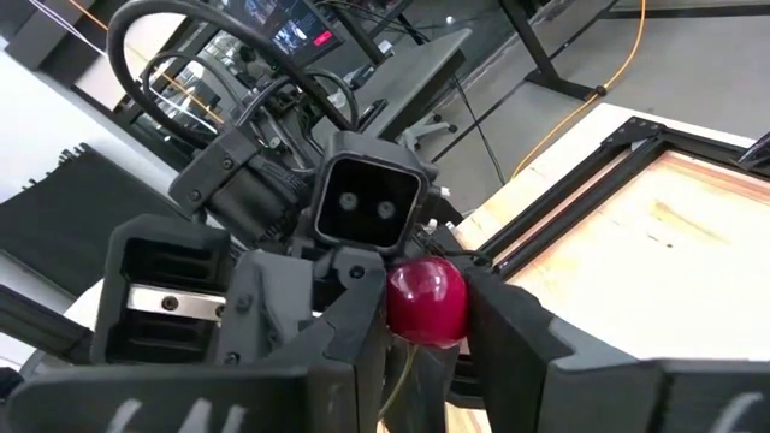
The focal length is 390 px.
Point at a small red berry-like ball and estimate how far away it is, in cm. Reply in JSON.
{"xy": [426, 283], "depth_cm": 9.8}
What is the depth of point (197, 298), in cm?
15.4
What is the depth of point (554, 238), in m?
0.54
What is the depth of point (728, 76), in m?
1.60
